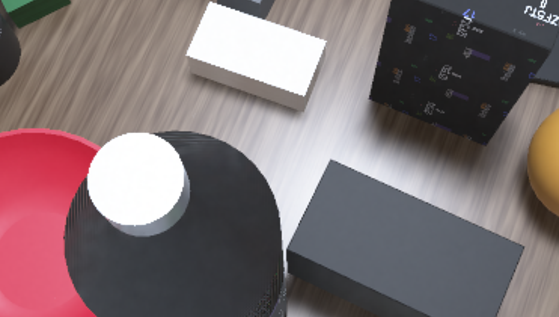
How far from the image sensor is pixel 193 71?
1.969 ft

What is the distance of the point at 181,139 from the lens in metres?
0.321

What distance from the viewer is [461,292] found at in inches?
18.60

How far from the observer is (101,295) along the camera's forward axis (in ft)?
1.007

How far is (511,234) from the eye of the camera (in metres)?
0.562

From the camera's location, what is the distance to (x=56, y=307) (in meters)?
0.549

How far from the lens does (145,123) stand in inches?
23.34

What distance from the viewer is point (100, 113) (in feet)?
1.954

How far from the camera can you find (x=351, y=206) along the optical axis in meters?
0.490
